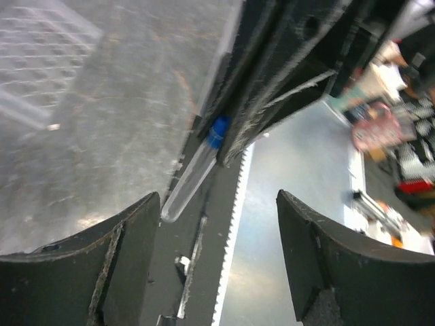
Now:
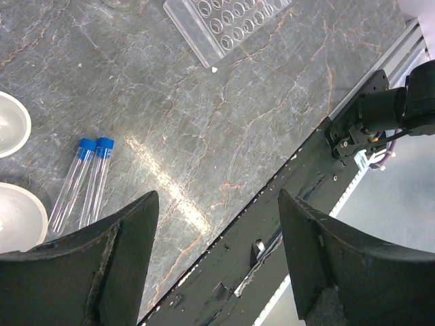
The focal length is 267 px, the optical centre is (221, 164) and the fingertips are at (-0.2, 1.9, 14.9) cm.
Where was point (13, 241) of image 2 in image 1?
out of view
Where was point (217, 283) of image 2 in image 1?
[157, 318]
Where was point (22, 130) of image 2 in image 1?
out of view
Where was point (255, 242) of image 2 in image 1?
[177, 260]
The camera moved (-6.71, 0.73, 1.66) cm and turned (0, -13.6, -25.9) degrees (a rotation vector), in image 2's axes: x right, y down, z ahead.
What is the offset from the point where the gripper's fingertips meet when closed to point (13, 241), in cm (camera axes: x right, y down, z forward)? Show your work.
Same point in image 1: out of view, so can't triangulate
Depth by eye ≈ 19.2 cm
Right of the camera ≈ -15.1 cm
Down from the camera ≈ 5.6 cm
From the fingertips = (right, down, depth) - fingertips = (-15.1, 5.6, 19.2) - (-0.2, 1.9, 14.9) = (-14.9, 3.7, 4.3) cm
Is that point where the fingertips would close? no
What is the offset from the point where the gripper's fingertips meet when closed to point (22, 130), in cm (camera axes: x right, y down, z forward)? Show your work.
Same point in image 1: out of view, so can't triangulate
Depth by eye ≈ 18.3 cm
Right of the camera ≈ -13.8 cm
Down from the camera ≈ -2.3 cm
From the fingertips = (right, down, depth) - fingertips = (-13.8, -2.3, 18.3) - (-0.2, 1.9, 14.9) = (-13.6, -4.2, 3.4) cm
Is that point where the fingertips would close? no
